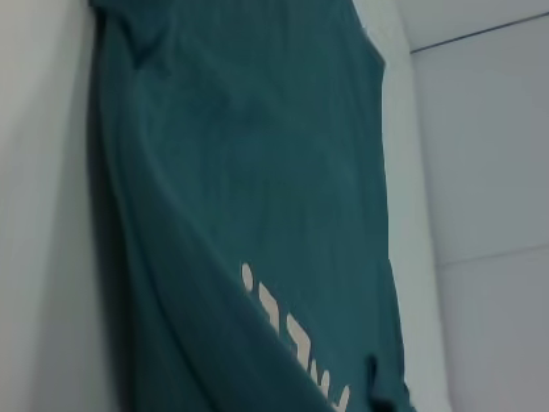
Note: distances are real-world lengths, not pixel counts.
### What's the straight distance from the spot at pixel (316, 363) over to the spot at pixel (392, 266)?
~33.2 cm

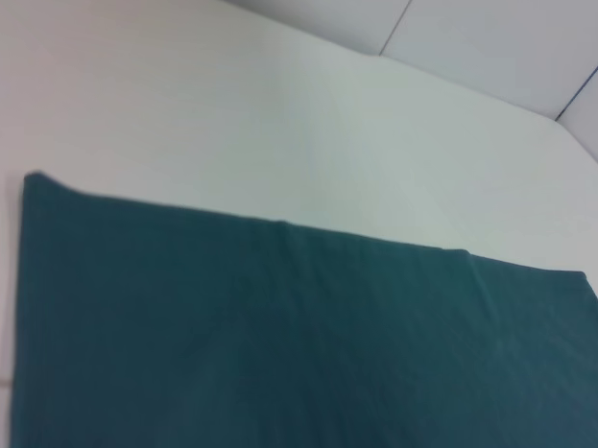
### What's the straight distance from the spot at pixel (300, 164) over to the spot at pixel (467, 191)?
~22.5 cm

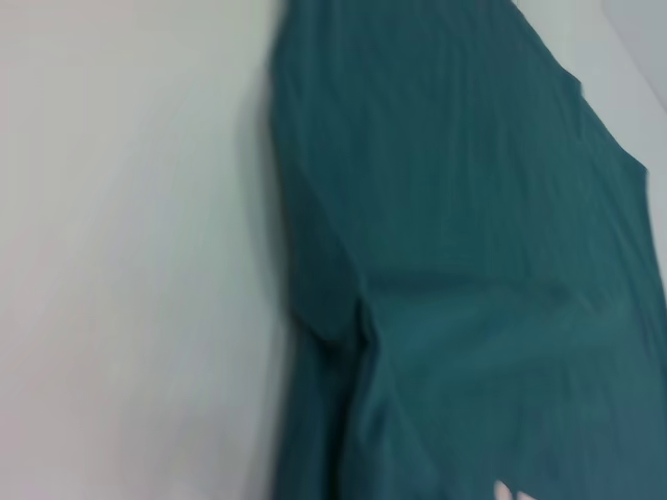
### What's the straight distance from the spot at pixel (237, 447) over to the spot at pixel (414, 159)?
~20.6 cm

